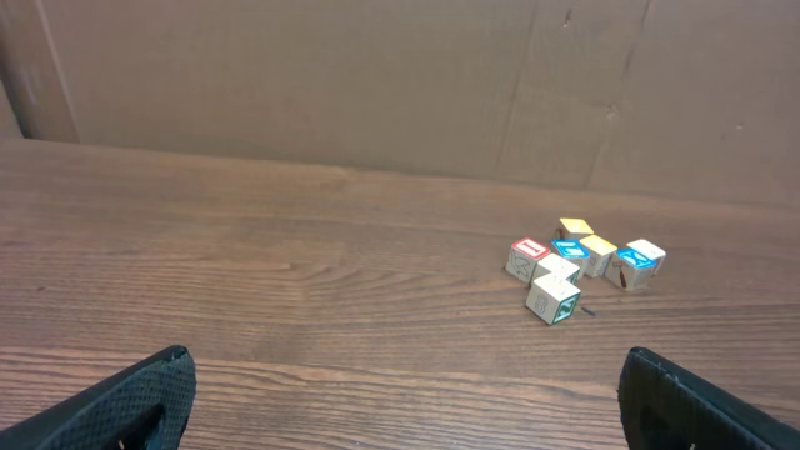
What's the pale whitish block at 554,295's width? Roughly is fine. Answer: 4 centimeters.
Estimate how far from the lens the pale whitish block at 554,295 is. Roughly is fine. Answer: 35 centimeters.
